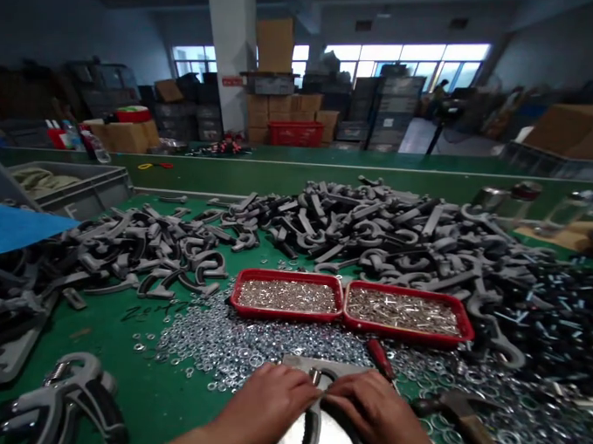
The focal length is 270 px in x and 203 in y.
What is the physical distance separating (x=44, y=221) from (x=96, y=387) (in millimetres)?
401

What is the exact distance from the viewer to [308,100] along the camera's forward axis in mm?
4251

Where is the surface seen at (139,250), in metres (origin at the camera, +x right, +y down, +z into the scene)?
(-0.369, 0.090, 0.601)

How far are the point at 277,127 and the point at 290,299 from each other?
11.753 feet

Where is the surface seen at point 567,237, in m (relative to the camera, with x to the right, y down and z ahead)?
(0.810, 0.074, 0.891)

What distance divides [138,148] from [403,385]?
1.940m

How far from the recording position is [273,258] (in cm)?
70.0

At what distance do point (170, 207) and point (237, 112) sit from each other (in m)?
4.150

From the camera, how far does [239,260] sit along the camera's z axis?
0.677 meters

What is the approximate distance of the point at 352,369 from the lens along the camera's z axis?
0.378 m

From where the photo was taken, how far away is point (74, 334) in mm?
417

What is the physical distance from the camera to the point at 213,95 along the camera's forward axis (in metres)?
7.158

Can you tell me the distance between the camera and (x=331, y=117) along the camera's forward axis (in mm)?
4410

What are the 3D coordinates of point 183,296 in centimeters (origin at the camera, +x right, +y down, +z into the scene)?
(-23.7, 20.9, 52.5)

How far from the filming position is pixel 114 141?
62.20 inches

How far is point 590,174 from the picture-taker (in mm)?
1504

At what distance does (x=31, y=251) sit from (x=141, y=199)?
23.75 inches
